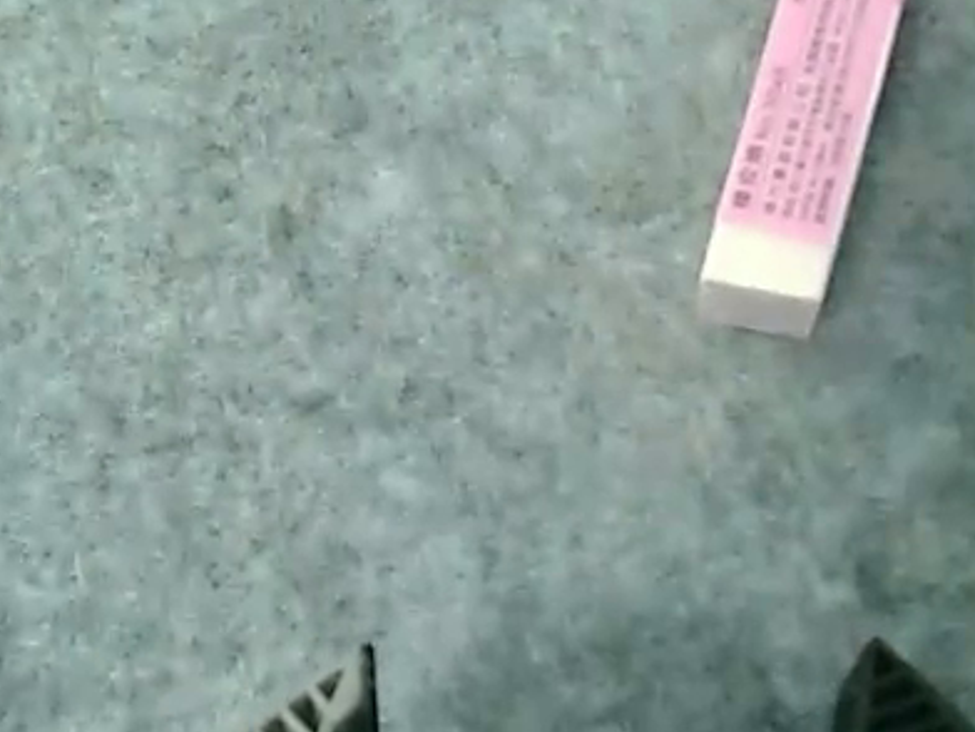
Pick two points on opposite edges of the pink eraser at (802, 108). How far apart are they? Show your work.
True size ~ 1.5 cm
Edges: (749, 93), (871, 128)
Size in pixels = sqrt((871 - 749)**2 + (128 - 93)**2) = 127 px
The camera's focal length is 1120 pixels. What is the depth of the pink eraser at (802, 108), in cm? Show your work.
Depth = focal length * true size / size in pixels = 1120 * 1.5 / 127 = 13.2 cm
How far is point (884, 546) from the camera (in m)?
0.138
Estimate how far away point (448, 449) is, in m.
0.150
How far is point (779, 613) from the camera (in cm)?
13.9
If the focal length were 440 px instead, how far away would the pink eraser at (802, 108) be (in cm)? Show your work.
Depth = focal length * true size / size in pixels = 440 * 1.5 / 127 = 5.2 cm
